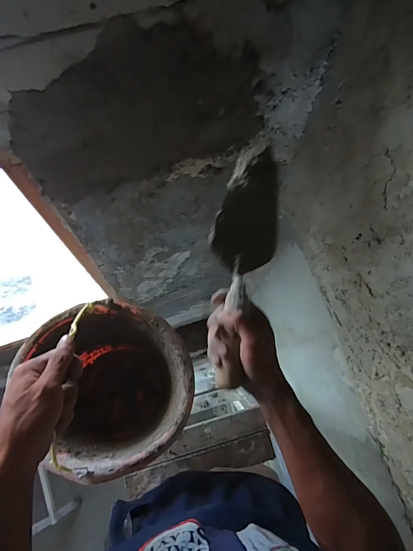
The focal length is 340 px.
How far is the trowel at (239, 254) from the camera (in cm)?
43.6
